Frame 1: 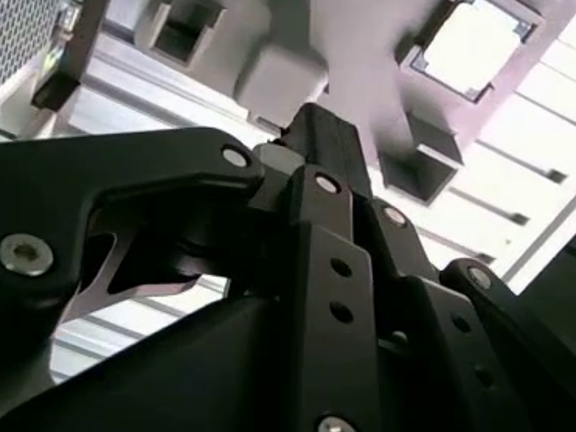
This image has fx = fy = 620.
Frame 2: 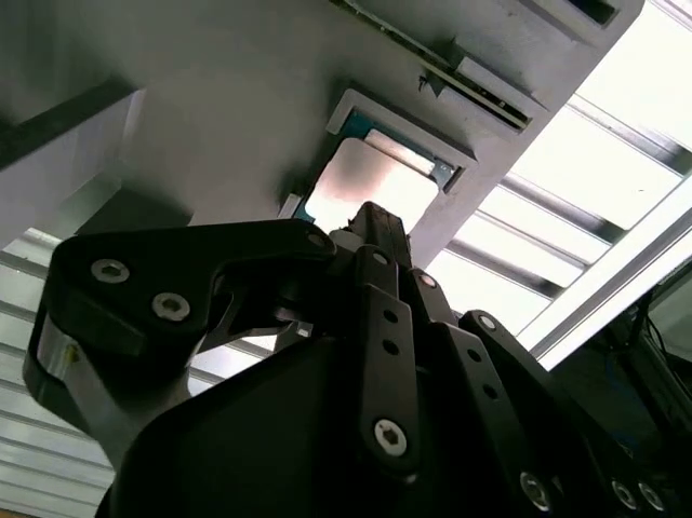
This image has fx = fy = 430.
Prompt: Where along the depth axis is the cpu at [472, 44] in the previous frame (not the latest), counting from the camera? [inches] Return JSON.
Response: {"answer_in": 13.5}

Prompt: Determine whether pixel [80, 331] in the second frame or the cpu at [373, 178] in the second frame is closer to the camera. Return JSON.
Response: {"answer": "pixel [80, 331] in the second frame"}

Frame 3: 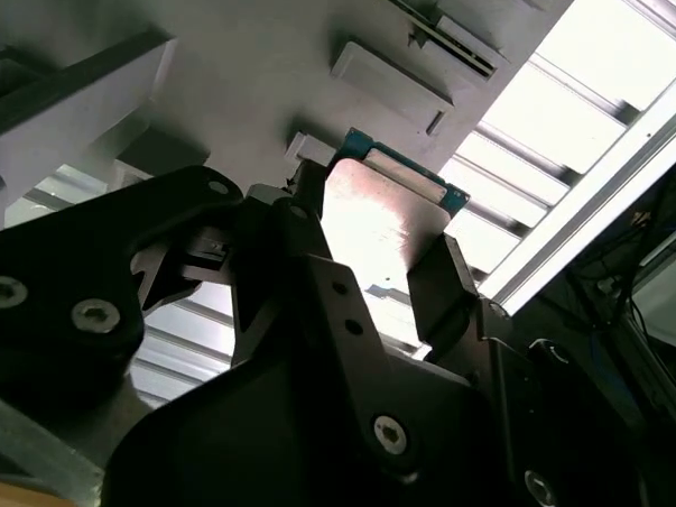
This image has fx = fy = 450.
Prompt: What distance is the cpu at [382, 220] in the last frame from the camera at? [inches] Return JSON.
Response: {"answer_in": 5.8}

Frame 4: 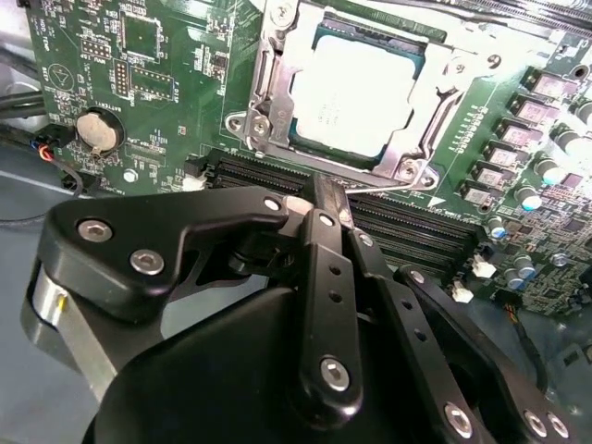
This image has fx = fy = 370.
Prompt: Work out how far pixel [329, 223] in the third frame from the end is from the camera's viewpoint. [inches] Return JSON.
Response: {"answer_in": 7.0}

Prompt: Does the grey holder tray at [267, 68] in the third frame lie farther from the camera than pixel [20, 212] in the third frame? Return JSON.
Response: {"answer": false}

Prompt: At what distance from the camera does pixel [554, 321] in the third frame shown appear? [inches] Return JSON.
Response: {"answer_in": 56.5}

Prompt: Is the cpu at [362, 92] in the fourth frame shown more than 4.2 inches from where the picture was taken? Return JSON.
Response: {"answer": true}

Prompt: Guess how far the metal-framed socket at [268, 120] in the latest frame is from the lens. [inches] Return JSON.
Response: {"answer_in": 6.4}

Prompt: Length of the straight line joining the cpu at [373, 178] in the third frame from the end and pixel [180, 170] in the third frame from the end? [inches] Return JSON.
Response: {"answer_in": 3.3}

